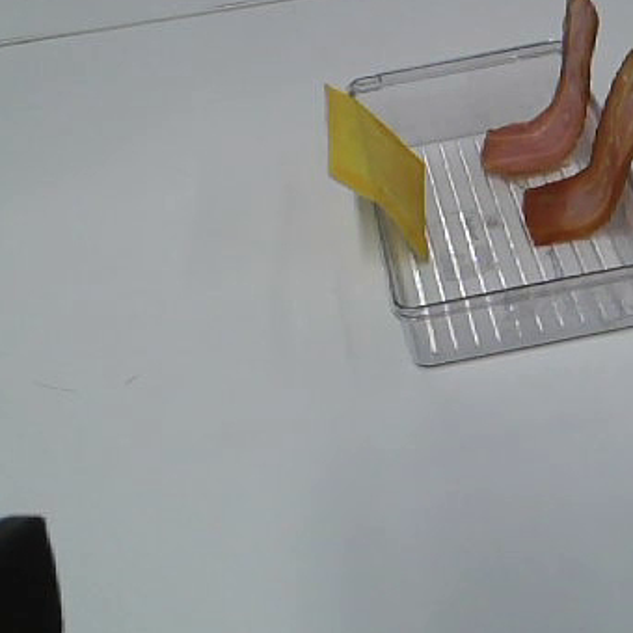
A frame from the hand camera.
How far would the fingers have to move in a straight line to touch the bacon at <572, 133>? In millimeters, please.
442 mm.

